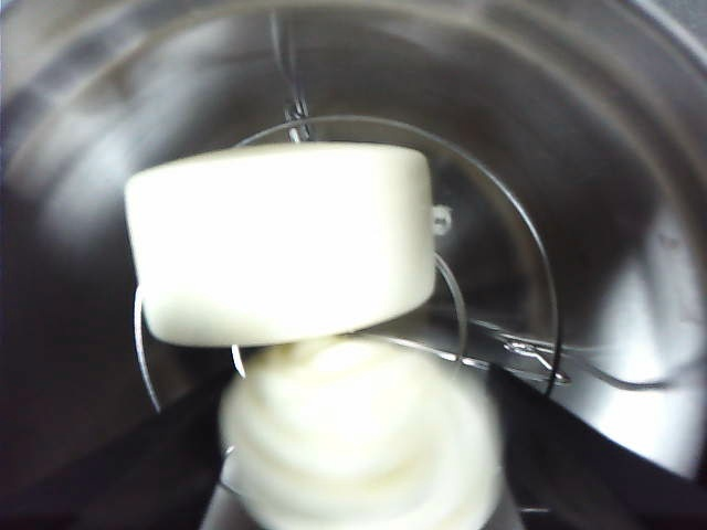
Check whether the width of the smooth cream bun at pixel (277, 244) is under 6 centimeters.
Yep.
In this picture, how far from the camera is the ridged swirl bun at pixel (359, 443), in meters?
It's 0.099 meters away.
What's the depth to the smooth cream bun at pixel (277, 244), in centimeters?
8.4 centimeters.
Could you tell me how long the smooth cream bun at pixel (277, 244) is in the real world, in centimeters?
Around 5.9 centimeters long.
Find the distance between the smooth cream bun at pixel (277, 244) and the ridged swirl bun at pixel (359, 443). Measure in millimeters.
That's roughly 44 millimeters.
